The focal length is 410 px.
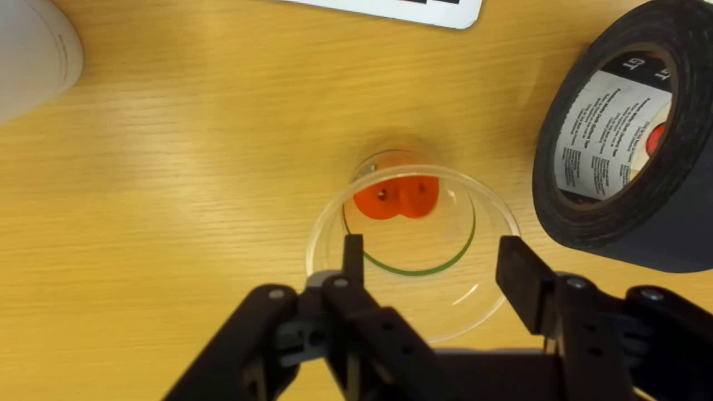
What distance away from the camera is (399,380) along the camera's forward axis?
0.252ft

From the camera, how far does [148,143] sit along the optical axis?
27.3 cm

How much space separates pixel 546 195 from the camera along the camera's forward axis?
0.235 m

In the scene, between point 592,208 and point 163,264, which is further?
point 163,264

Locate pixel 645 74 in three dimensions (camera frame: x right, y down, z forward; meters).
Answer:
(0.150, -0.067, 0.214)

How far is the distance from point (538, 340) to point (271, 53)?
0.309m

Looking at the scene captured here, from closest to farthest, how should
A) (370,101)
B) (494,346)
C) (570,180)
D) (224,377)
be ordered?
(224,377) < (570,180) < (370,101) < (494,346)

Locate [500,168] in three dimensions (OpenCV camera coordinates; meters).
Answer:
(0.096, -0.023, 0.276)

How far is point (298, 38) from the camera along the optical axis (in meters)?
0.241

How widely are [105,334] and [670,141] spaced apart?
1.363 ft

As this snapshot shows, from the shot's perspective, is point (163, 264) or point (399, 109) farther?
point (163, 264)

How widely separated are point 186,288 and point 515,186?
26.4 centimetres

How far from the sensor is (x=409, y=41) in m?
0.241

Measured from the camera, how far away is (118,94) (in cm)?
25.9

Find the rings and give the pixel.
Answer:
(396, 197)

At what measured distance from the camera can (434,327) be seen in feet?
1.102

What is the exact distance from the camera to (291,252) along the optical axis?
0.310 metres

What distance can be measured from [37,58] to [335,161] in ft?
0.552
